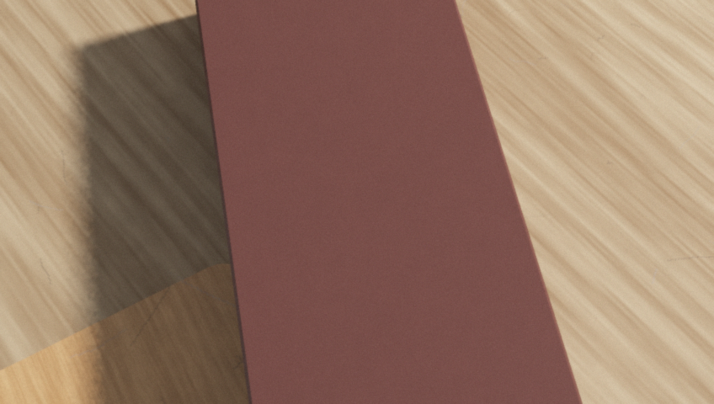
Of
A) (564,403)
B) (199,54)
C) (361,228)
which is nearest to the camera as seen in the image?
(564,403)

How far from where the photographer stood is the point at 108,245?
26.4 cm

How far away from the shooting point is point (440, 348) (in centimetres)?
21.5

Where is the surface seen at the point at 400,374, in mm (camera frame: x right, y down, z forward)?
(10, 38, 212)

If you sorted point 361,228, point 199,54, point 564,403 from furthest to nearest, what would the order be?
point 199,54 > point 361,228 > point 564,403

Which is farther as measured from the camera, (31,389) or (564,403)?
(31,389)

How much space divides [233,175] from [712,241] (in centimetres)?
13.1

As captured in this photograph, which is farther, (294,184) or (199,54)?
(199,54)

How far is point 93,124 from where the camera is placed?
28.4 cm

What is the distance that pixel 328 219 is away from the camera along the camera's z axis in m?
0.232

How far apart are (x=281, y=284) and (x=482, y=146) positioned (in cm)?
6.2

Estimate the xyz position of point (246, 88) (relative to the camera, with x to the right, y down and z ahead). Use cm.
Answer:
(-2.9, -3.0, 25.2)

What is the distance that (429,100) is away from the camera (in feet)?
0.817

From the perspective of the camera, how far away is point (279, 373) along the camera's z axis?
212mm

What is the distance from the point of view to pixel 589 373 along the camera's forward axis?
9.63 inches

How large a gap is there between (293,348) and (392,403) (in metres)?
0.025

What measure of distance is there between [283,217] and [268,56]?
0.050m

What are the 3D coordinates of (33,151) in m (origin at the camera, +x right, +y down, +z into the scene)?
(-0.094, -0.015, 0.280)

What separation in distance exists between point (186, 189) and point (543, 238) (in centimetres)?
10.1

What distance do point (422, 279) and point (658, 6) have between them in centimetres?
14.1

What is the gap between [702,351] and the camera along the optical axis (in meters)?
0.247

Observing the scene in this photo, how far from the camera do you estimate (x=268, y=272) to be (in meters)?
0.225
